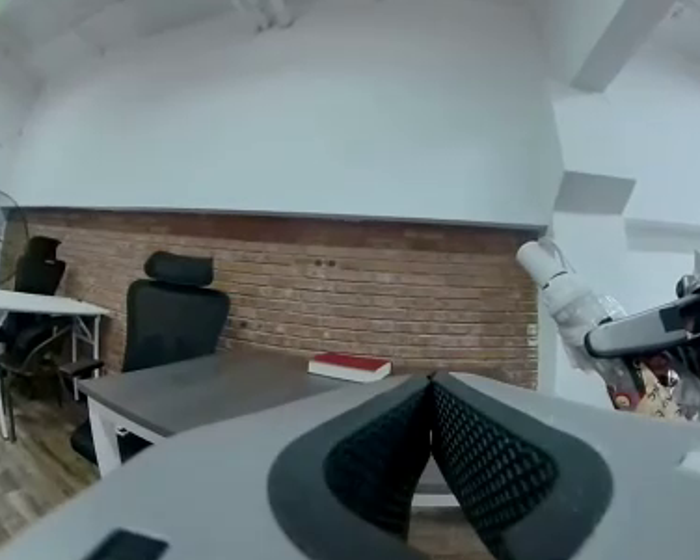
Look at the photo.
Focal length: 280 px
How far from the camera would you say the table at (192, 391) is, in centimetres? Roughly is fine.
80

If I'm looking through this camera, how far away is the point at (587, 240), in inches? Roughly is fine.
40

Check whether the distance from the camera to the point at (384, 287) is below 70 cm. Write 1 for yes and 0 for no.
0

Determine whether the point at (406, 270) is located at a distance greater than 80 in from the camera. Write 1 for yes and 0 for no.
0

